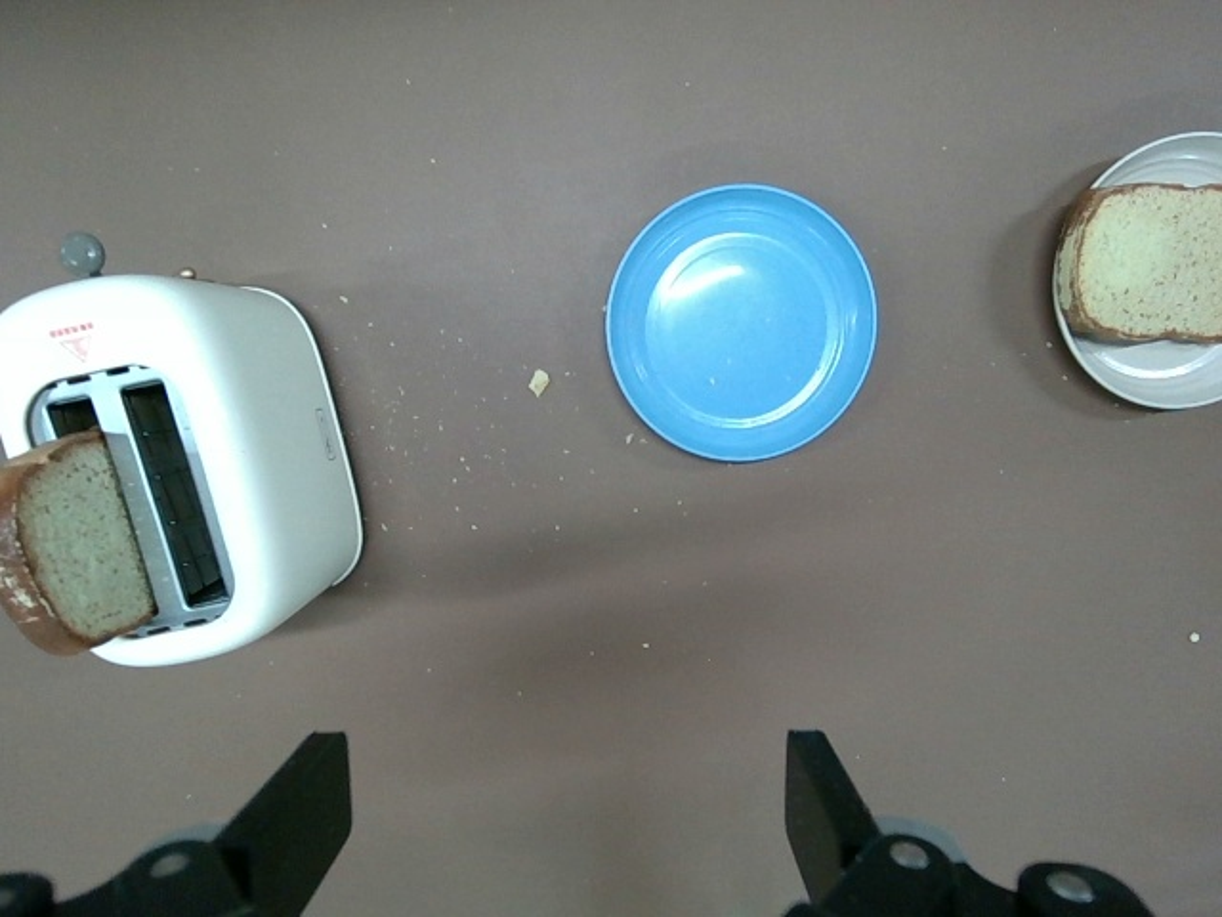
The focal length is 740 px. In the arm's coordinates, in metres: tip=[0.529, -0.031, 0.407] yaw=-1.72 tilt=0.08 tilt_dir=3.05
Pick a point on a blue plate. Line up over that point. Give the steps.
Blue plate: at (739, 306)
Spot straight below the gripper: (601, 455)
Gap right in the picture: about 0.106 m
Gap up in the picture: about 0.111 m
Picture right, in the arm's axes = (cos(yaw), sin(yaw)) = (cos(-1.72), sin(-1.72)) = (-0.149, -0.989)
Picture up, in the arm's axes = (-sin(yaw), cos(yaw)) = (0.989, -0.149)
Move = gap right * picture right + gap up * picture up = 0.106 * (-0.149, -0.989) + 0.111 * (0.989, -0.149) = (0.094, -0.121) m
Goal = tip + move = (0.529, -0.031) + (0.094, -0.121) = (0.623, -0.152) m
Length of the move = sqrt(0.094^2 + (-0.121)^2) = 0.153 m
Lined up before moving (within 0.02 m)? 0.153 >= 0.02, so no
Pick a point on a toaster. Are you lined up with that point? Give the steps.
Toaster: at (197, 373)
Spot straight below the gripper: (601, 455)
Gap right in the picture: about -0.216 m
Gap up in the picture: about 0.076 m
Picture right, in the arm's axes = (cos(yaw), sin(yaw)) = (cos(-1.72), sin(-1.72)) = (-0.149, -0.989)
Picture up, in the arm's axes = (-sin(yaw), cos(yaw)) = (0.989, -0.149)
Move = gap right * picture right + gap up * picture up = -0.216 * (-0.149, -0.989) + 0.076 * (0.989, -0.149) = (0.107, 0.202) m
Goal = tip + move = (0.529, -0.031) + (0.107, 0.202) = (0.636, 0.171) m
Length of the move = sqrt(0.107^2 + 0.202^2) = 0.229 m
Lined up (within 0.02 m)? 0.229 >= 0.02, so no
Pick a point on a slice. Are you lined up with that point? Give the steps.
Slice: at (73, 581)
Spot straight below the gripper: (601, 455)
Gap right in the picture: about -0.261 m
Gap up in the picture: about -0.024 m
Picture right, in the arm's axes = (cos(yaw), sin(yaw)) = (cos(-1.72), sin(-1.72)) = (-0.149, -0.989)
Picture up, in the arm's axes = (-sin(yaw), cos(yaw)) = (0.989, -0.149)
Move = gap right * picture right + gap up * picture up = -0.261 * (-0.149, -0.989) + (-0.024) * (0.989, -0.149) = (0.015, 0.262) m
Goal = tip + move = (0.529, -0.031) + (0.015, 0.262) = (0.544, 0.231) m
Length of the move = sqrt(0.015^2 + 0.262^2) = 0.262 m
Lined up (within 0.02 m)? 0.262 >= 0.02, so no
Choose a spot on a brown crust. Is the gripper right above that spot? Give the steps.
Brown crust: at (23, 600)
Spot straight below the gripper: (601, 455)
Gap right in the picture: about -0.267 m
Gap up in the picture: about -0.026 m
Picture right, in the arm's axes = (cos(yaw), sin(yaw)) = (cos(-1.72), sin(-1.72)) = (-0.149, -0.989)
Picture up, in the arm's axes = (-sin(yaw), cos(yaw)) = (0.989, -0.149)
Move = gap right * picture right + gap up * picture up = -0.267 * (-0.149, -0.989) + (-0.026) * (0.989, -0.149) = (0.014, 0.268) m
Goal = tip + move = (0.529, -0.031) + (0.014, 0.268) = (0.543, 0.237) m
Length of the move = sqrt(0.014^2 + 0.268^2) = 0.268 m
Lined up (within 0.02 m)? 0.268 >= 0.02, so no
